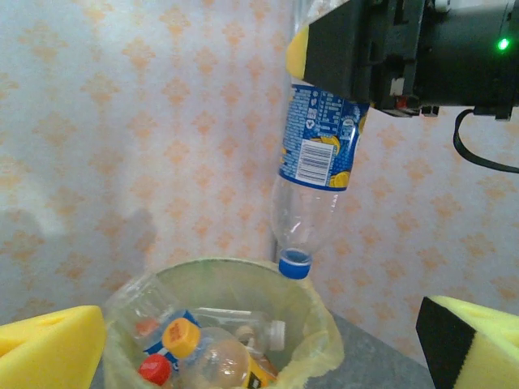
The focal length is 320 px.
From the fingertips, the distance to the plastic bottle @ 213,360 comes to 242 mm.
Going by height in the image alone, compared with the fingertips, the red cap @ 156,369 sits lower.
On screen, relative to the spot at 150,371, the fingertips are higher.
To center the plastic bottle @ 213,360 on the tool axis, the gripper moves 43 mm left and 198 mm down.
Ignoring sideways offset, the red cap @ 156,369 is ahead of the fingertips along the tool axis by 135 mm.
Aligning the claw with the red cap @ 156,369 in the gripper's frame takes 101 mm left and 218 mm down.
